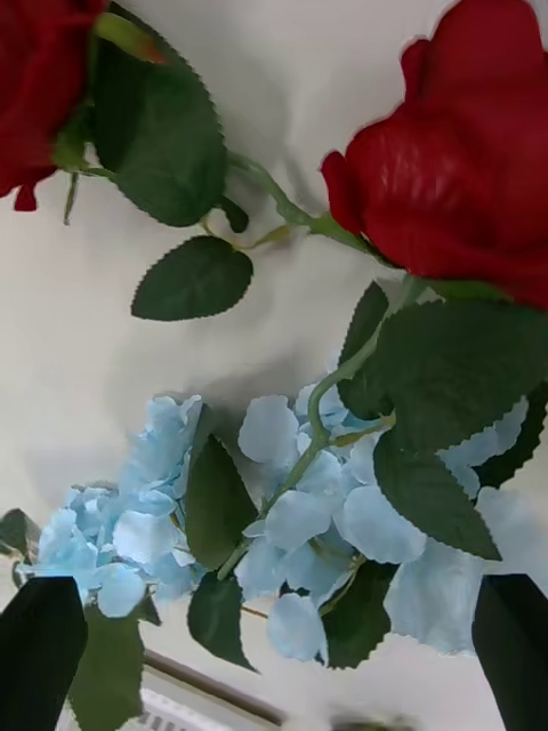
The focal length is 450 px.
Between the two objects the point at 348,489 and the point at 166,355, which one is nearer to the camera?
the point at 348,489

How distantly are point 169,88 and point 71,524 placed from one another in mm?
314

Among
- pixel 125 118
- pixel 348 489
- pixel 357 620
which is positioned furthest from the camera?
pixel 357 620

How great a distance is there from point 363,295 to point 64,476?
0.324m

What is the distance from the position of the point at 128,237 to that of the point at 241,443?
0.118 m

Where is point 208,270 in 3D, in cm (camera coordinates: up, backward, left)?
(3.9, -17.9, 2.4)

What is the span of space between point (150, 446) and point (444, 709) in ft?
1.453

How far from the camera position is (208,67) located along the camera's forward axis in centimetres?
16.2

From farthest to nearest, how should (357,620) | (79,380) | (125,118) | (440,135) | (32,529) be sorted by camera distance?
(32,529), (79,380), (357,620), (125,118), (440,135)

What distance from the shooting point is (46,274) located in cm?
25.0

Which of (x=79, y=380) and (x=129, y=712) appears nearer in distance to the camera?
(x=79, y=380)

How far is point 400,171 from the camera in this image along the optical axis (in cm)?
11.5

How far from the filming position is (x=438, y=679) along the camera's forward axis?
0.414m

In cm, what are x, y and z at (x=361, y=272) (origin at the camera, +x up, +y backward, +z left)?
(4.1, -19.2, -4.0)

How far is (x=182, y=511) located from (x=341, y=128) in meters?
0.203

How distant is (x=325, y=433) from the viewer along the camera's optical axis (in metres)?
0.193

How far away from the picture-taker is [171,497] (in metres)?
0.236

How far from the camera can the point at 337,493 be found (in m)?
0.187

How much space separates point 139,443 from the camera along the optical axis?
258 millimetres

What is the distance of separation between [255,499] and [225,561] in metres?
0.079

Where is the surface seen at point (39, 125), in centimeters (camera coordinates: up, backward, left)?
(7.5, -13.8, 7.1)

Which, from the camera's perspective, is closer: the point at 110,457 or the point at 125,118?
the point at 125,118

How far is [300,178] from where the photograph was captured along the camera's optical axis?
17.6 centimetres
